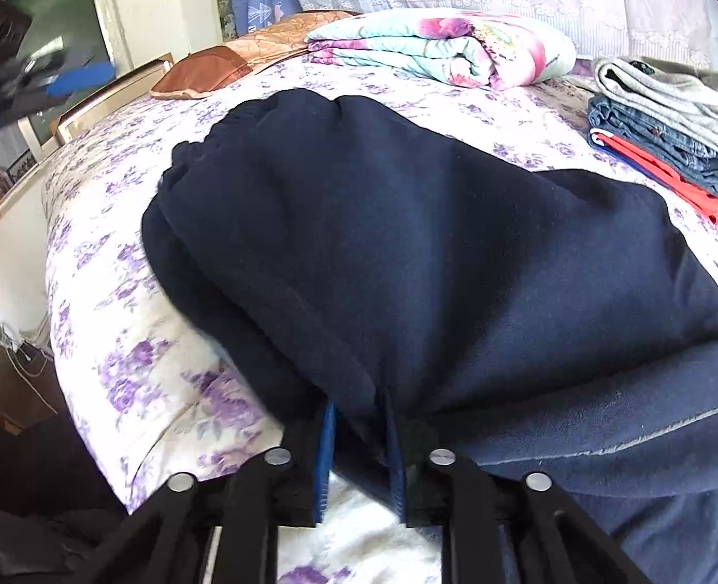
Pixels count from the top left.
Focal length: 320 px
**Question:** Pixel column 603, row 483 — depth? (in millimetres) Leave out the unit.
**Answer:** 84

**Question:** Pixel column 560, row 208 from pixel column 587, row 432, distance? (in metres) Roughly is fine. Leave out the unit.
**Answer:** 0.10

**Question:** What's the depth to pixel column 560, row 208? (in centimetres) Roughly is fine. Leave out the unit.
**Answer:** 13

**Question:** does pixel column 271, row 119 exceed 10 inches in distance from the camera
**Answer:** no

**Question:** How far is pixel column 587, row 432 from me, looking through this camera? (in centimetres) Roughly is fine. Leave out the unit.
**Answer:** 9

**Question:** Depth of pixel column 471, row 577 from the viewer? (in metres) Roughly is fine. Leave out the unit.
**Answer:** 0.04

